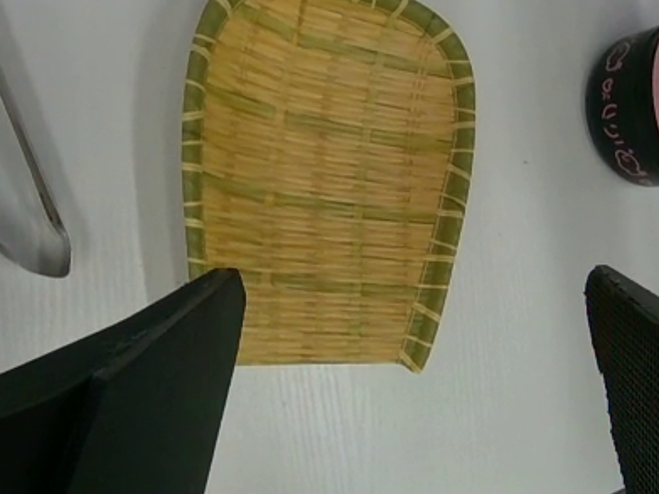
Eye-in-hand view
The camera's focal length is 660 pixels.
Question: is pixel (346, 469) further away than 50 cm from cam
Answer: no

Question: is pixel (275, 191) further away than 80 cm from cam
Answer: no

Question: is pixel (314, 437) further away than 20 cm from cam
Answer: yes

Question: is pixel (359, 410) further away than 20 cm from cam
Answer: yes

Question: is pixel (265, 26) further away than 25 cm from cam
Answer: yes

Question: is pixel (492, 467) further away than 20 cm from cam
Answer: yes

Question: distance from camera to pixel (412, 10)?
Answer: 36.3 cm

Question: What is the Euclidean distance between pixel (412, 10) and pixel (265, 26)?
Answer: 8.5 cm

